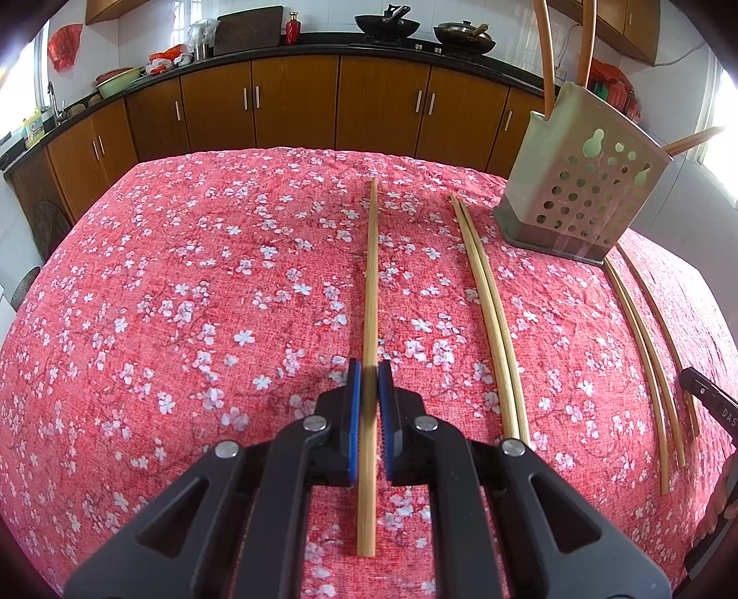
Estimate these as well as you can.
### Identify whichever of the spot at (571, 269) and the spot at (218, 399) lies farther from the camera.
The spot at (571, 269).

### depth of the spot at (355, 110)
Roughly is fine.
1038 mm.

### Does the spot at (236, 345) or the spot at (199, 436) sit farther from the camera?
The spot at (236, 345).

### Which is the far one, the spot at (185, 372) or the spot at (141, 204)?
The spot at (141, 204).

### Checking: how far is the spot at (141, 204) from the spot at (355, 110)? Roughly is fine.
1125 mm.

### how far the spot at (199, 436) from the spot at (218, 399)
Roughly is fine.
21 mm.

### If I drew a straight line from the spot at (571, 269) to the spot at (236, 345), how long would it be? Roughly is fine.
264 mm.

